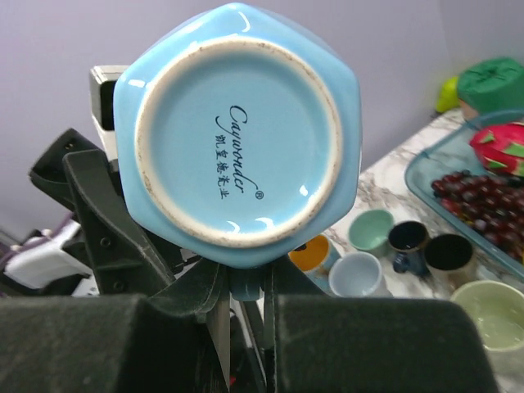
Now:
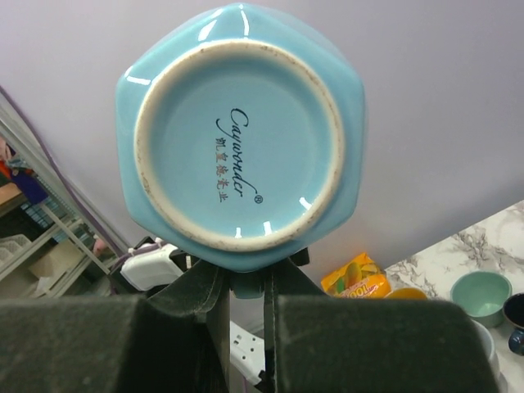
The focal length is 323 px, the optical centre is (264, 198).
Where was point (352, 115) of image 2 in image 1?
moved
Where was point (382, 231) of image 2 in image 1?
hidden
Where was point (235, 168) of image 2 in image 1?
moved
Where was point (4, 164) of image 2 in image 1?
out of view
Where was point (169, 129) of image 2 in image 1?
moved
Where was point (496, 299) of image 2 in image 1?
[384, 232]
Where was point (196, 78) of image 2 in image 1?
moved
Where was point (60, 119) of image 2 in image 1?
out of view
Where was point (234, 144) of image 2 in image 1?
moved
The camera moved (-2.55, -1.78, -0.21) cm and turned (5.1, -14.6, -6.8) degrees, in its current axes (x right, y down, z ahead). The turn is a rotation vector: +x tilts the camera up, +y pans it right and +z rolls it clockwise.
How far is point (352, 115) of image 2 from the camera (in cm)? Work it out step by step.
Match in image 1: it moved, so can't triangulate
Estimated depth ≈ 7.2 cm
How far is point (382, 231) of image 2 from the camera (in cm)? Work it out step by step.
Match in image 1: hidden, so can't triangulate
Estimated depth ≈ 77.1 cm
